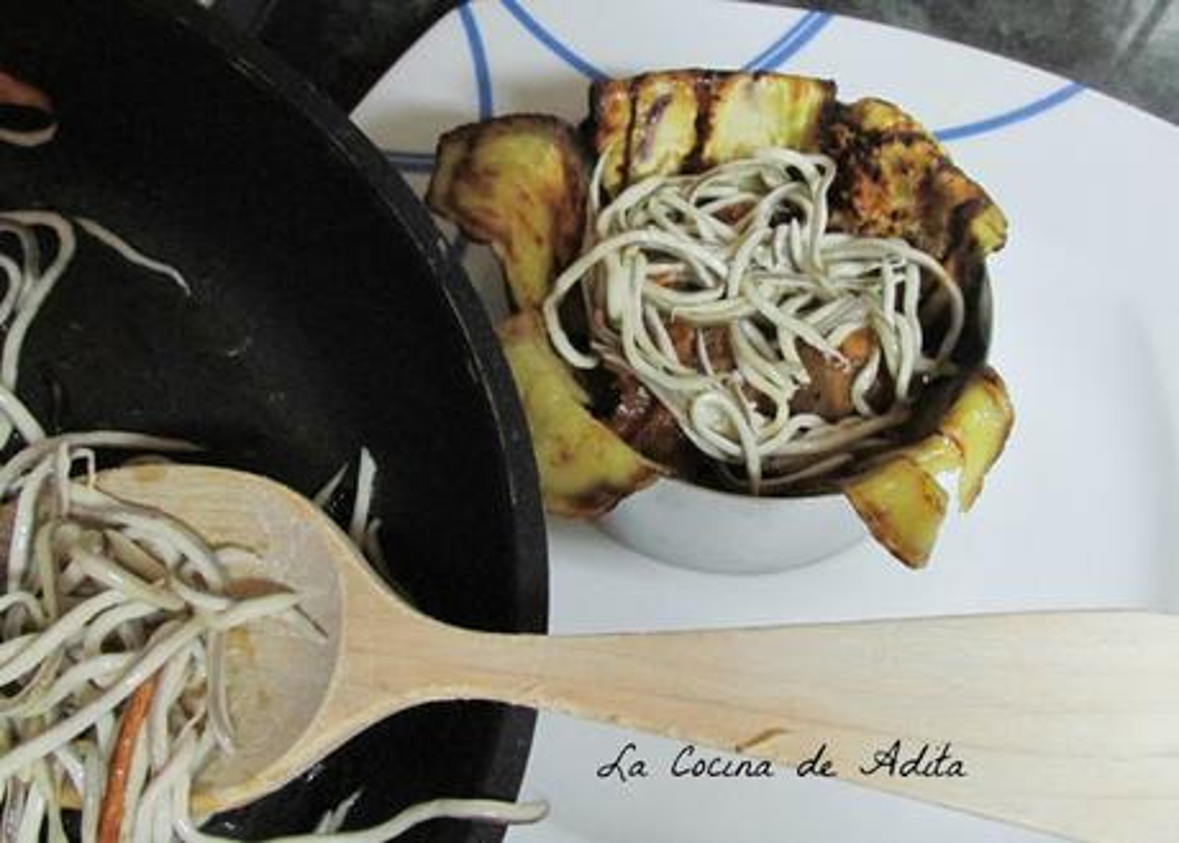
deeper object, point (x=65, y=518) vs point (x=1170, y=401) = Point (x=1170, y=401).
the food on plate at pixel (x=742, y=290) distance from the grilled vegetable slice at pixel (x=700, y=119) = 4 cm.
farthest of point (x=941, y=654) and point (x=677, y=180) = Point (x=677, y=180).
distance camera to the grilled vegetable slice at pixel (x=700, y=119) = 50 cm.
